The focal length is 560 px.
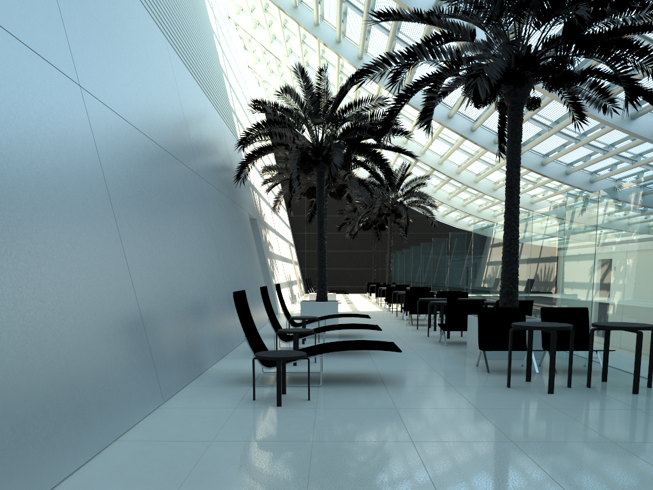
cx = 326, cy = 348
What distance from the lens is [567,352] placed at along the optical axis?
8962 mm

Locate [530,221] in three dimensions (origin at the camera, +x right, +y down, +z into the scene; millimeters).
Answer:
(4203, -2615, 11469)

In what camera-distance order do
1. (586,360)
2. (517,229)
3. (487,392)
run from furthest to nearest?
(517,229) > (586,360) > (487,392)

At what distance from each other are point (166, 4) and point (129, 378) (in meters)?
9.23

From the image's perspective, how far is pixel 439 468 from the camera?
3929 millimetres

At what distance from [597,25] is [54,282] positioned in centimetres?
917

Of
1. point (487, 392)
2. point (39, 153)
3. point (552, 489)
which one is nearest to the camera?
point (552, 489)

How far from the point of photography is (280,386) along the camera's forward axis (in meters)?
5.74

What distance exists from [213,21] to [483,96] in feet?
49.3

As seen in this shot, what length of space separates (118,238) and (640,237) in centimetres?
660

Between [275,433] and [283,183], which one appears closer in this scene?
[275,433]

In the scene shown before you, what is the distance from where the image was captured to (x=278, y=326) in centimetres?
992

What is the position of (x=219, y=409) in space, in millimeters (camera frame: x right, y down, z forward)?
(-1081, 621, 5626)

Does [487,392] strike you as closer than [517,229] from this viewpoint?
Yes

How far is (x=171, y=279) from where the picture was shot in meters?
7.18

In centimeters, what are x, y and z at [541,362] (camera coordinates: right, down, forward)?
(320, 21, 827)

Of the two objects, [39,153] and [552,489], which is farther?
[39,153]

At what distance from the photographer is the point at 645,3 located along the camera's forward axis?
8.22 m

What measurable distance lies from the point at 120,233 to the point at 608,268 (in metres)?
6.86

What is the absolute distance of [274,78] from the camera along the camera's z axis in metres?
31.5

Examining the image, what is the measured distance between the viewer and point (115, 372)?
16.0ft

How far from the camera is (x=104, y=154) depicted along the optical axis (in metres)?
5.76

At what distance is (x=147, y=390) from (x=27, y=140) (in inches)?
96.1
